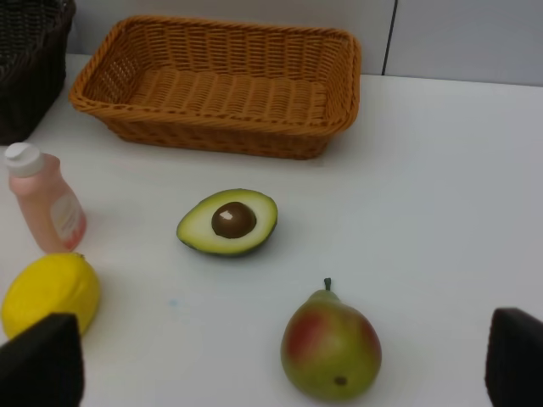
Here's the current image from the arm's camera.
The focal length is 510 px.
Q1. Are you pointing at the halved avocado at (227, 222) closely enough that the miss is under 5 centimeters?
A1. No

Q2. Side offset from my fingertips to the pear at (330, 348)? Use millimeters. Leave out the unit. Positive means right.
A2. +36

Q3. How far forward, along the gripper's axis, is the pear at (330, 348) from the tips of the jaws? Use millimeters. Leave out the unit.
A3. 185

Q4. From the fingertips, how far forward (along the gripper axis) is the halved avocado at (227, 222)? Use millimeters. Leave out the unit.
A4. 311

